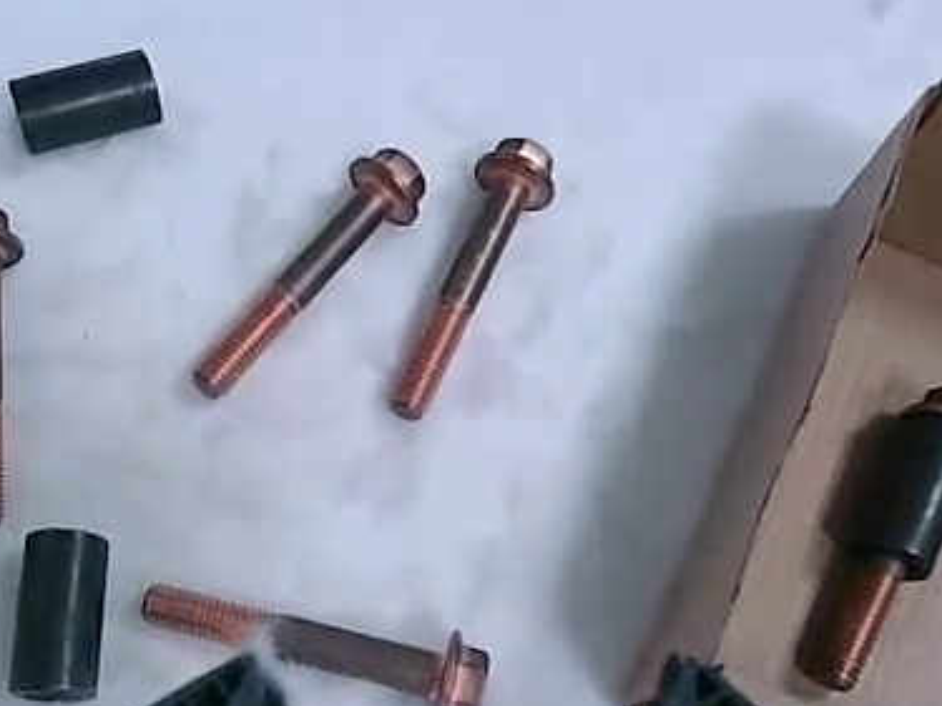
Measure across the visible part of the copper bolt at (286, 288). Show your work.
Actual span ~ 7.7 cm
Edge pixels: (195, 380), (414, 162)
Apparent span = sqrt((414 - 195)**2 + (380 - 162)**2) = 309 px
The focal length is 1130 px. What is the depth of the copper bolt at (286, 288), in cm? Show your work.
Distance = focal length * actual span / apparent span = 1130 * 7.7 / 309 = 28.2 cm
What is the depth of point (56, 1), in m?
0.31
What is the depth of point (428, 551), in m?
0.27
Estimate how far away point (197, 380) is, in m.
0.27
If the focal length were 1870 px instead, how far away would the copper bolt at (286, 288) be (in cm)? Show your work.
Distance = focal length * actual span / apparent span = 1870 * 7.7 / 309 = 46.6 cm
